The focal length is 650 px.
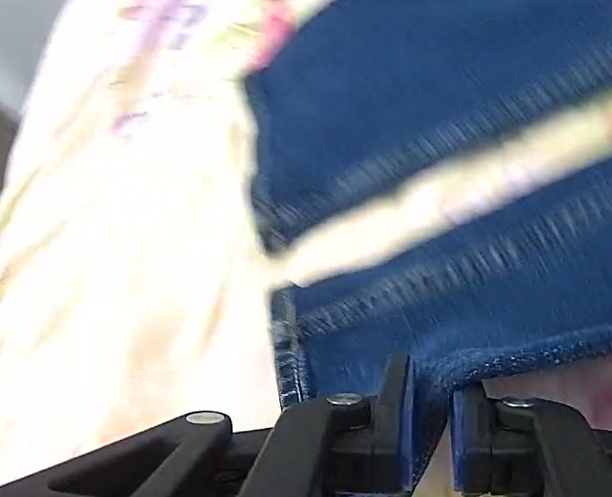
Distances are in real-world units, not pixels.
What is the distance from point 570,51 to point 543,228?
115mm

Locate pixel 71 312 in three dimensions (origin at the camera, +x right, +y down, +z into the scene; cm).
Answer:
(-17.2, 4.7, 44.5)

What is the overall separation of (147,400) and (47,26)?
2.627m

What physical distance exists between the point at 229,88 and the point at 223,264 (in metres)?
0.168

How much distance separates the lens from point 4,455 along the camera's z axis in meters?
0.405

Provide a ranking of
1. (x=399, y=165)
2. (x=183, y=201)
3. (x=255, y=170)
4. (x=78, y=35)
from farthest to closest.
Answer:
(x=78, y=35) > (x=183, y=201) > (x=255, y=170) > (x=399, y=165)

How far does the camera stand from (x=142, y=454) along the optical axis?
3.53 inches

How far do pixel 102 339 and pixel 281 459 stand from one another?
34.4cm

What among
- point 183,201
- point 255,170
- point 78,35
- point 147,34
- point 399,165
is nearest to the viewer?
point 399,165

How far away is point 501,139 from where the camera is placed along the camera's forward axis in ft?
0.959

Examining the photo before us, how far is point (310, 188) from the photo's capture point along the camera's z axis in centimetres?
34.6

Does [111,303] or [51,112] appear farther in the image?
[51,112]

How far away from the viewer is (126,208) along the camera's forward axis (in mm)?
484

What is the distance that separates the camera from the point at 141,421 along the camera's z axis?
0.341 metres

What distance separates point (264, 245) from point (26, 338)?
231 millimetres

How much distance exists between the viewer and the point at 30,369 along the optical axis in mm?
435

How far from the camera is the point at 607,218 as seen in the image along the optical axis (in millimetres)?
221

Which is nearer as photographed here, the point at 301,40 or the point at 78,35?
the point at 301,40

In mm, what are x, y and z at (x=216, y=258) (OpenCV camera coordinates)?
(-54, 6, 386)

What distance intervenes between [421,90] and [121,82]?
1.225 feet

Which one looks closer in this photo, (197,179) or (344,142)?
(344,142)

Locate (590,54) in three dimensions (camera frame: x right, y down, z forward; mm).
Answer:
(138, -96, 283)

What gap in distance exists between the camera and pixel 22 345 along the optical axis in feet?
1.499
